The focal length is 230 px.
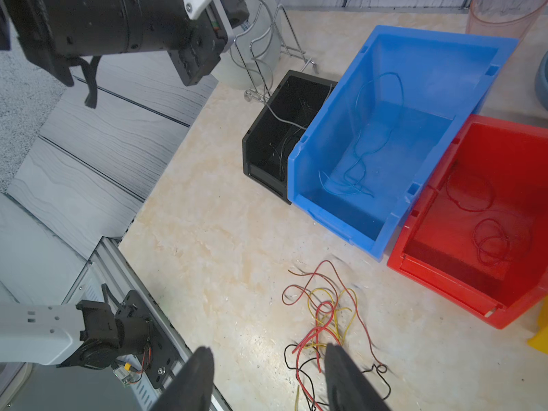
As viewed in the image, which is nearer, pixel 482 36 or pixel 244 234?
pixel 482 36

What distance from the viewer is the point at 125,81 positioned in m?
0.513

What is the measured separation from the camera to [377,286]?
0.317 meters

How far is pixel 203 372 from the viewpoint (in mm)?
77

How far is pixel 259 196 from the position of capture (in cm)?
44.7

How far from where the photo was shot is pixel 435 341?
0.893ft

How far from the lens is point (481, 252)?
27.9 cm

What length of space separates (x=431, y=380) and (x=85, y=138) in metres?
0.718

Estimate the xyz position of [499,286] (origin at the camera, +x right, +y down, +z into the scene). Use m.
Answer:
(0.256, 0.086, 0.262)

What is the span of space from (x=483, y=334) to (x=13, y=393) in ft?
3.266

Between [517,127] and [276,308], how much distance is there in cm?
35.6

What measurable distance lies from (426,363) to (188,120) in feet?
2.257

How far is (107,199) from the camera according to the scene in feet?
1.881

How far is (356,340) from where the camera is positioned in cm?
30.6

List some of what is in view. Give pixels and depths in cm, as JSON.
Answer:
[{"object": "red bin", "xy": [444, 281], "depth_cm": 25.6}]

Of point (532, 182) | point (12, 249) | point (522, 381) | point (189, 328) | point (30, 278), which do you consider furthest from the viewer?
point (30, 278)

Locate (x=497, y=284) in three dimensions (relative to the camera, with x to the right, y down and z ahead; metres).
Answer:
(0.256, 0.084, 0.264)

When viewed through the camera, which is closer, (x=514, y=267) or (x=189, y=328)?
(x=514, y=267)
